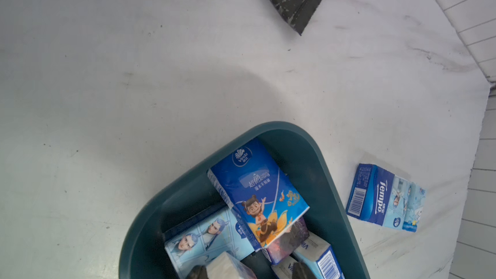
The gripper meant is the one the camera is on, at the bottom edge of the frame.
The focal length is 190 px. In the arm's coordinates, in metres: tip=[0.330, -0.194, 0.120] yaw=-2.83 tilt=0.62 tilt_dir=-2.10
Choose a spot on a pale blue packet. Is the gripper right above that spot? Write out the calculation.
Pale blue packet: at (211, 233)
Spot straight below the gripper: (201, 218)
Error right in the picture ≈ 0.006 m
Error up in the picture ≈ -0.010 m
Picture right, in the arm's axes = (cos(yaw), sin(yaw)) = (cos(-2.83), sin(-2.83)) = (-0.952, -0.307)
Picture up, in the arm's axes = (-sin(yaw), cos(yaw)) = (0.307, -0.952)
Move = error right × picture right + error up × picture up = 0.006 × (-0.952, -0.307) + (-0.010) × (0.307, -0.952) = (-0.009, 0.008) m
New position = tip + move = (0.330, -0.194) + (-0.009, 0.008) = (0.321, -0.186) m
Distance to move = √((-0.009)² + 0.008²) = 0.012 m
Lined up (within 0.02 m)? 0.012 < 0.02, so yes
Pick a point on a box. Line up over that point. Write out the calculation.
Box: at (257, 190)
Spot straight below the gripper: (201, 218)
Error right in the picture ≈ 0.035 m
Error up in the picture ≈ 0.026 m
Picture right, in the arm's axes = (cos(yaw), sin(yaw)) = (cos(-2.83), sin(-2.83)) = (-0.952, -0.307)
Picture up, in the arm's axes = (-sin(yaw), cos(yaw)) = (0.307, -0.952)
Move = error right × picture right + error up × picture up = 0.035 × (-0.952, -0.307) + 0.026 × (0.307, -0.952) = (-0.025, -0.035) m
New position = tip + move = (0.330, -0.194) + (-0.025, -0.035) = (0.305, -0.229) m
Distance to move = √((-0.025)² + (-0.035)²) = 0.043 m
Lined up to begin with (within 0.02 m)? 0.043 ≥ 0.02, so no
